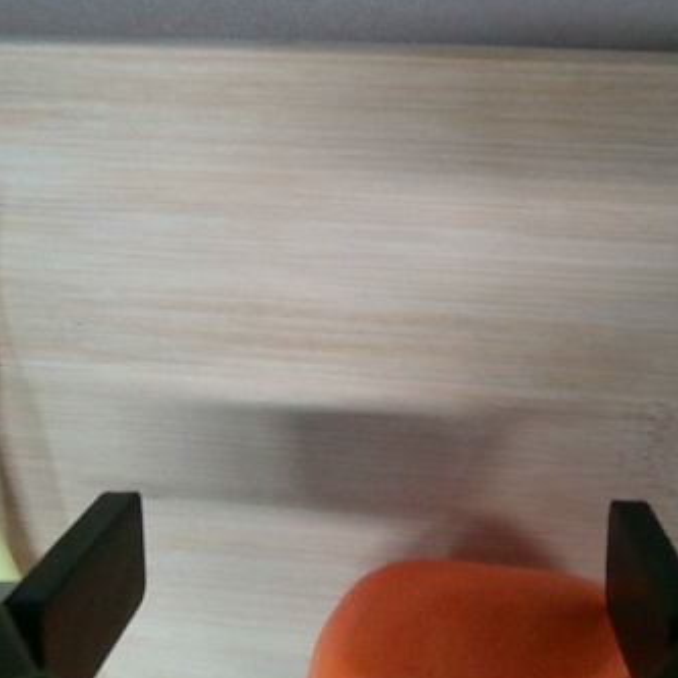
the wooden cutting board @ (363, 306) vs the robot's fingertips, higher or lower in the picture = higher
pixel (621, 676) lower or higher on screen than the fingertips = lower
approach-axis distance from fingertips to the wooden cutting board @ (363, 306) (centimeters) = 1.3
